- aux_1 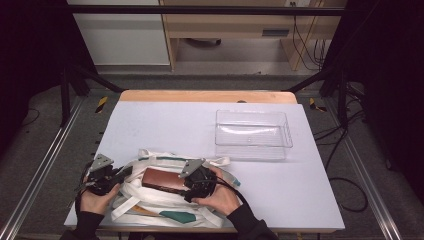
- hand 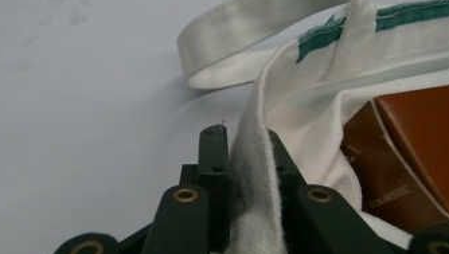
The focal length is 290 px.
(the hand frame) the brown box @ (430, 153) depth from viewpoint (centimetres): 9
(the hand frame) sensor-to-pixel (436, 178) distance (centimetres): 9
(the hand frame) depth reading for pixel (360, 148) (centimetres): 11
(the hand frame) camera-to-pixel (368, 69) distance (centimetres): 14
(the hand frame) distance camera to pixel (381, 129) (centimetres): 10
